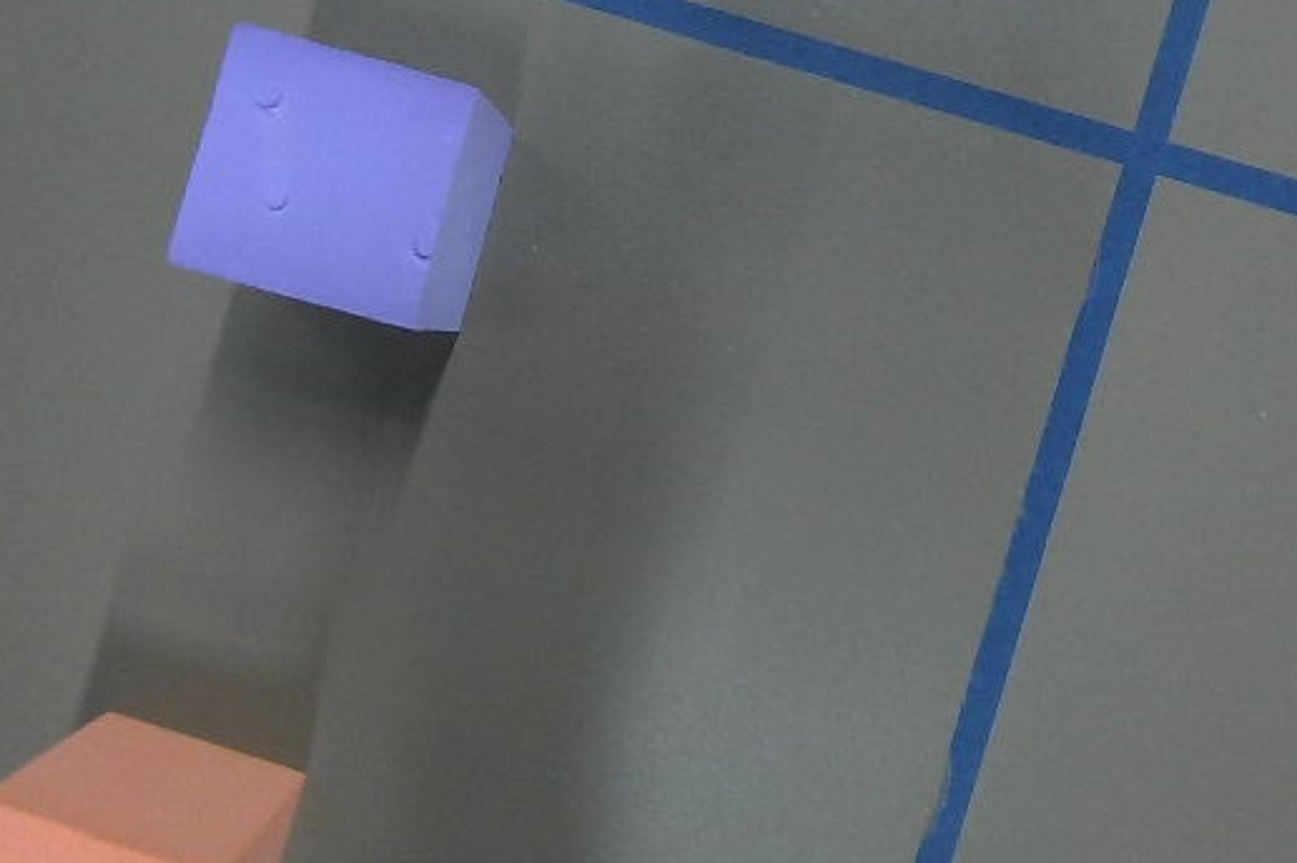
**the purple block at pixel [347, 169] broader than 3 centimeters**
Yes.

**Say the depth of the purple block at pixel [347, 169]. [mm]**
The camera is 275 millimeters from the purple block at pixel [347, 169].

